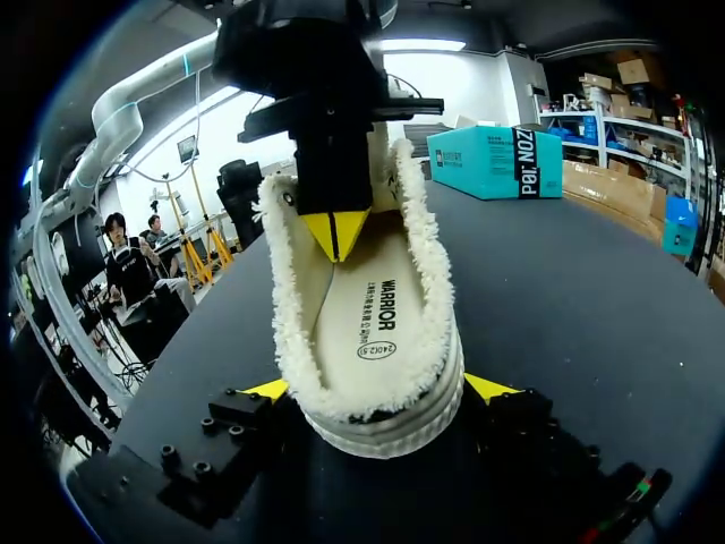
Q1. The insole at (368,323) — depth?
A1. around 0.108m

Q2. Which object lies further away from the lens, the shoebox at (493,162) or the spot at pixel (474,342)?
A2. the shoebox at (493,162)

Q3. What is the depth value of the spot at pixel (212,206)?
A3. around 2.865m

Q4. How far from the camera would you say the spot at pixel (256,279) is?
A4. around 0.260m

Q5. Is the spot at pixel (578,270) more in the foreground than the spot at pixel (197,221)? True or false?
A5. true

